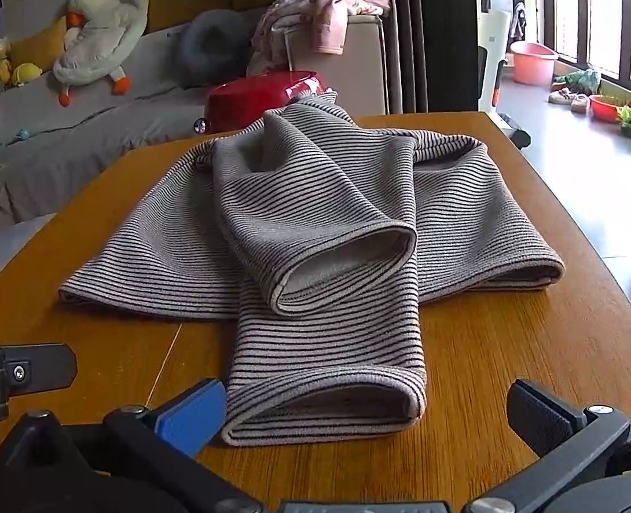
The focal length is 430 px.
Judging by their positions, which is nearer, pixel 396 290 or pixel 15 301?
pixel 396 290

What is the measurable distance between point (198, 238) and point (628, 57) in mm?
3172

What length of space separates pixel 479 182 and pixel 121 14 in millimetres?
1867

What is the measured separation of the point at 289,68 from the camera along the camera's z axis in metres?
1.024

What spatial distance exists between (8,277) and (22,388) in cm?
29.7

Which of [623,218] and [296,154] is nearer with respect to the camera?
[296,154]

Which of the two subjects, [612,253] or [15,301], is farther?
[612,253]

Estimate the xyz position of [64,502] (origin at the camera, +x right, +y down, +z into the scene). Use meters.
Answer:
(-0.042, 0.038, 0.052)

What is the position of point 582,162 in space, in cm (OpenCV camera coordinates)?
(119.5, -44.6, 165.7)

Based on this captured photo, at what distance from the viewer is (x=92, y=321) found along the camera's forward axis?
0.882 ft

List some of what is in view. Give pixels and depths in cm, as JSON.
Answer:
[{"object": "tiled floor", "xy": [620, 189], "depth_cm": 142.9}, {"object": "striped sweater", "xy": [301, 213], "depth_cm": 29.2}]

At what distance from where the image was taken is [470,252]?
0.251 metres

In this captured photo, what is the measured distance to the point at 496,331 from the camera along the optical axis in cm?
20.7

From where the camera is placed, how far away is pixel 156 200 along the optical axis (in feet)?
1.245

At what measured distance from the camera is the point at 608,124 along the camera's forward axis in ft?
6.870

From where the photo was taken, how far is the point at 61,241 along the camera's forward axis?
393 millimetres

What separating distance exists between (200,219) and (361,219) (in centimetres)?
15.0

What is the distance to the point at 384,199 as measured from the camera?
30.2 centimetres
